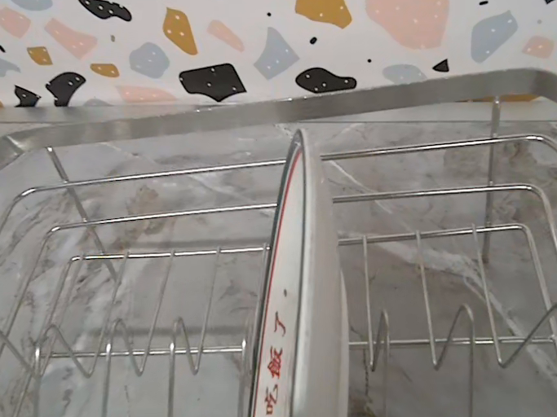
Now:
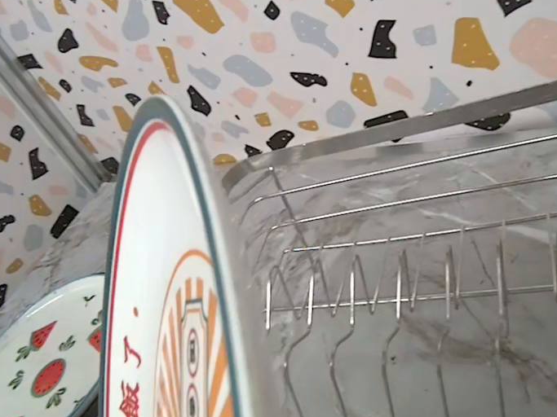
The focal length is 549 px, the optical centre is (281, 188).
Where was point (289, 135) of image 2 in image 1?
[79, 80]
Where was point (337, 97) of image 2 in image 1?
[144, 37]
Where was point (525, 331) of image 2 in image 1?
[388, 385]
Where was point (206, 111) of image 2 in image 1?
out of view
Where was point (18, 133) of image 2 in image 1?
out of view
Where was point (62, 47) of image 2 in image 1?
out of view
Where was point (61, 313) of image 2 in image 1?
out of view
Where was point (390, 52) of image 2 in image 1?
out of view
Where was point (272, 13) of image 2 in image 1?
out of view
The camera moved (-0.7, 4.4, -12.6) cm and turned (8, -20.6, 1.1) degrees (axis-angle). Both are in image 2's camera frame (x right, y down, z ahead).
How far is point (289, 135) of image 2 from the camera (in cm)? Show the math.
Match in image 1: (79, 80)
Lens distortion: small, but non-square pixels can throw off triangulation
Depth ~ 68.1 cm
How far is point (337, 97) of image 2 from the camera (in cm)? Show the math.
Match in image 1: (144, 37)
Lens distortion: small, but non-square pixels can throw off triangulation
Depth ~ 61.1 cm
